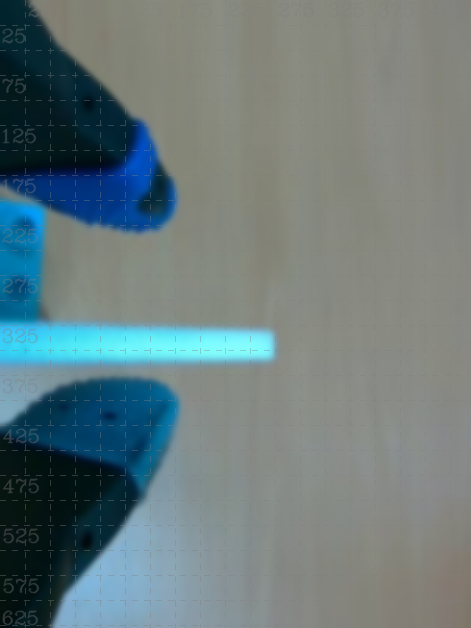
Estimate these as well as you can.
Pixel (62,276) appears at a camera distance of 18cm.
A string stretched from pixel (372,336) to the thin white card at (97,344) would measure 22cm.
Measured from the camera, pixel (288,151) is 25cm away.
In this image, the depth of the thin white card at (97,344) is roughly 9cm.
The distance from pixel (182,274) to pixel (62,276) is 5cm.
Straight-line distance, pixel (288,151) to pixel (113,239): 9cm.
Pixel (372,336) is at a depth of 29cm.
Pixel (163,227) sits 20cm from the camera.
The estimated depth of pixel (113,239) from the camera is 19cm.
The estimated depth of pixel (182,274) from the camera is 21cm.
